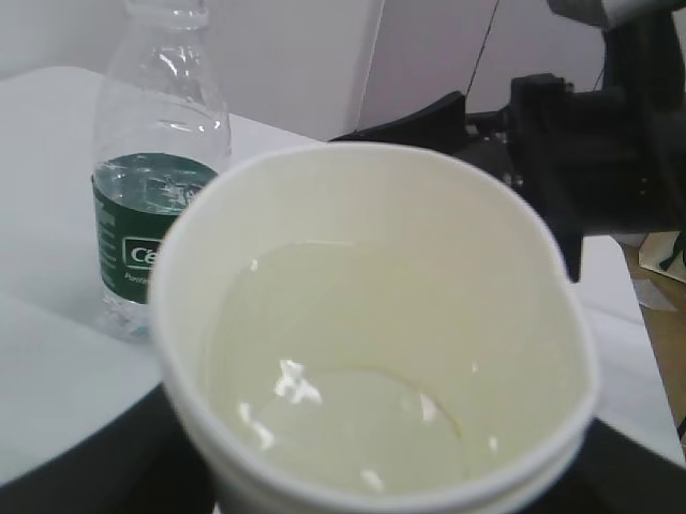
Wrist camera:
Operator: Nearer to camera: the spot at 148,137, or the spot at 239,76?
Robot: the spot at 148,137
Operator: Tell me the distance from the viewpoint to the spot at 44,194.
Robot: roughly 35.6 centimeters
Operator: Compare the spot at 86,466 with the spot at 622,357: which one is closer to the camera?
Robot: the spot at 86,466
Operator: the spot at 24,466 or the spot at 123,380 nearer to camera
Robot: the spot at 24,466
Operator: Any idea how far the spot at 86,466 is from the spot at 148,137?
Robot: roughly 17.9 centimeters
